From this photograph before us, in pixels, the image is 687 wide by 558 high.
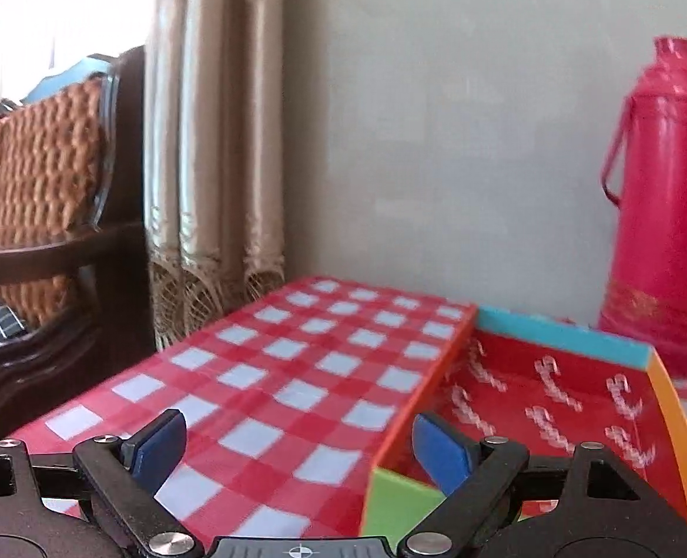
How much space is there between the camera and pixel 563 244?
1.728 feet

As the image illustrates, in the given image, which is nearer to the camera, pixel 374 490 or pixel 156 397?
pixel 374 490

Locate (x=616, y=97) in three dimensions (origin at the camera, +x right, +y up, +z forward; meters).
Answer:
(0.357, 0.239, 0.454)

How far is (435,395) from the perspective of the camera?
262 mm

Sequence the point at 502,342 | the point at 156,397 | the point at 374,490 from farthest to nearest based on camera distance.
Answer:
1. the point at 502,342
2. the point at 156,397
3. the point at 374,490

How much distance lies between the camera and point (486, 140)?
0.54m

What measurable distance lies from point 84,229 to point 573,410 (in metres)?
0.69

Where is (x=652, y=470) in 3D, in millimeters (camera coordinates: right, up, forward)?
(209, -119, 216)

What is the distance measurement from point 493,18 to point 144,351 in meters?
0.75

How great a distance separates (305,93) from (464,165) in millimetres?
263

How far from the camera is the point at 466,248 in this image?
585mm

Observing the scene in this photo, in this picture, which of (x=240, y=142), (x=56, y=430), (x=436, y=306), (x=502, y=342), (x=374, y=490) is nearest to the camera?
(x=374, y=490)

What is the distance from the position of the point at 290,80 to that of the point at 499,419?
56.7 centimetres

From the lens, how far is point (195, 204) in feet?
1.84

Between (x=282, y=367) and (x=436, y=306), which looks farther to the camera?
(x=436, y=306)

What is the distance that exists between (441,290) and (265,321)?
0.27m

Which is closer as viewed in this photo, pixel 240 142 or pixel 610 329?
pixel 610 329

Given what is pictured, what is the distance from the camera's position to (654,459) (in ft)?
0.72

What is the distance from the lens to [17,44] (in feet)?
3.50

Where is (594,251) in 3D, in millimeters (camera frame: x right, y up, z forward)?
(331, 42, 509)

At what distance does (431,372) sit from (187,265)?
434mm

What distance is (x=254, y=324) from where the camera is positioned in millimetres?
443

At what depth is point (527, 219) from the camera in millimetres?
542
